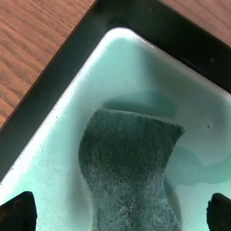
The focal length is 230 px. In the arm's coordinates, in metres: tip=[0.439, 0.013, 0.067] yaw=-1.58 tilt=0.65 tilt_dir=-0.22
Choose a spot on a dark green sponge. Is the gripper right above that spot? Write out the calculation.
Dark green sponge: pixel (131, 174)
Going straight down, the gripper lands at: (110, 193)
Error right in the image ≈ 0.012 m
Error up in the image ≈ 0.011 m
Image right, in the arm's axes = (cos(yaw), sin(yaw)) = (cos(-1.58), sin(-1.58)) = (-0.009, -1.000)
Image up, in the arm's axes = (-sin(yaw), cos(yaw)) = (1.000, -0.009)
Move = error right * image right + error up * image up = 0.012 * (-0.009, -1.000) + 0.011 * (1.000, -0.009) = (0.011, -0.012) m
Target = tip + move = (0.439, 0.013) + (0.011, -0.012) = (0.450, 0.001) m
Distance to move = sqrt(0.011^2 + (-0.012)^2) = 0.016 m
Lined up (within 0.02 m)? 0.016 < 0.02, so yes
